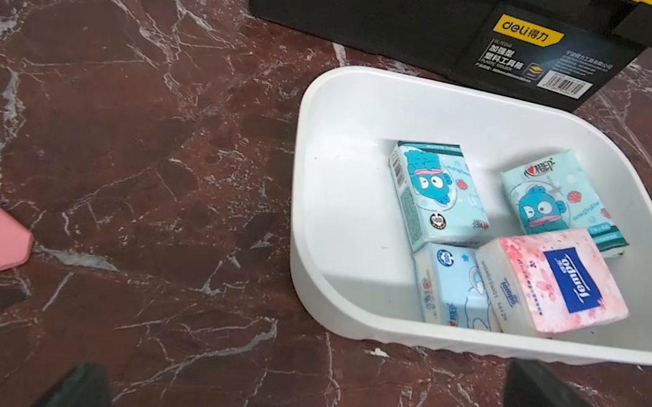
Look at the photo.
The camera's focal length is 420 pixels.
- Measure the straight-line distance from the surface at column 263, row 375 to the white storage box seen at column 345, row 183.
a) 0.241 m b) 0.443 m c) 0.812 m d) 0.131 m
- d
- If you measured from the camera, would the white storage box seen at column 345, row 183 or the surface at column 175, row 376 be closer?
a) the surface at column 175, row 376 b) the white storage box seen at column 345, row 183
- a
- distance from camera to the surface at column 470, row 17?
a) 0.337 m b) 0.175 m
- a
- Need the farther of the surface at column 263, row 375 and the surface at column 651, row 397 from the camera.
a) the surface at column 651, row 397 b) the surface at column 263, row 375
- a
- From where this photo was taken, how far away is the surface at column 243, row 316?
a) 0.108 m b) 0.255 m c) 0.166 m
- b
